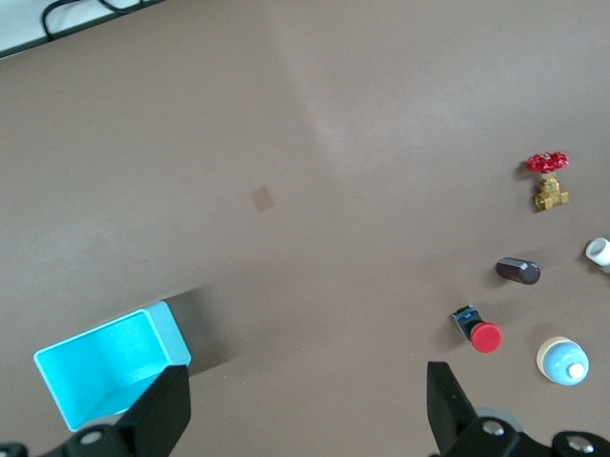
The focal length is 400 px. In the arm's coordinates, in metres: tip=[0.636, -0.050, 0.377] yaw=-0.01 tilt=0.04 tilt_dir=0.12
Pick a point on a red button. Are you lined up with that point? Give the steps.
Red button: pixel (485, 334)
Where the gripper would land: (318, 242)
Offset right in the image ≈ 0.205 m
Offset up in the image ≈ -0.110 m
Image right, in the arm's axes = (cos(yaw), sin(yaw)) = (cos(-0.01), sin(-0.01)) = (1.000, -0.010)
Image up, in the arm's axes = (-sin(yaw), cos(yaw)) = (0.010, 1.000)
Move = offset right * image right + offset up * image up = 0.205 * (1.000, -0.010) + (-0.110) * (0.010, 1.000) = (0.204, -0.112) m
Goal = tip + move = (0.636, -0.050) + (0.204, -0.112) = (0.840, -0.162) m
Length of the move = sqrt(0.204^2 + (-0.112)^2) = 0.233 m
Lined up (within 0.02 m)? 0.233 >= 0.02, so no
